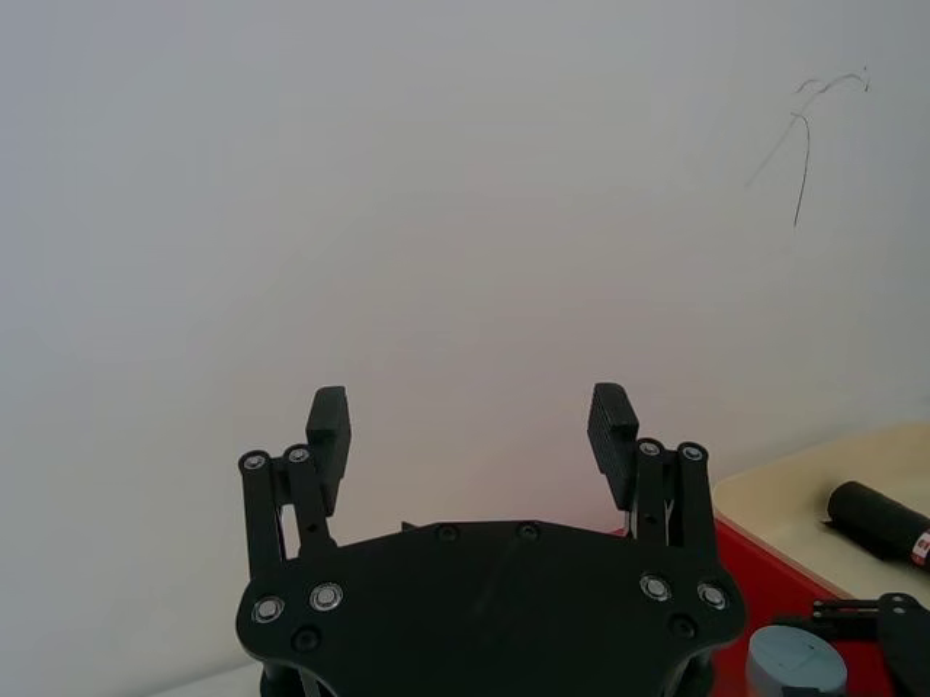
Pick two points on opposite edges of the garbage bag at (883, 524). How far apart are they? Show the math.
True size ≈ 5.9 cm
Edges: (869, 553), (896, 501)
Size in the image = √((896 − 869)² + (553 − 501)²) = 59 px
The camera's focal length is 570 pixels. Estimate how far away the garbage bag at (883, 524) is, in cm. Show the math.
Distance = focal length × true size / size in the image = 570 × 5.9 / 59 = 57.0 cm
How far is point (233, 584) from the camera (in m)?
0.43
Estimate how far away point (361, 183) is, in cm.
39.8
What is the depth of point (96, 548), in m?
0.39
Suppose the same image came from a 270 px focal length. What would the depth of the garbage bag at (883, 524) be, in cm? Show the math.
Distance = focal length × true size / size in the image = 270 × 5.9 / 59 = 27.0 cm
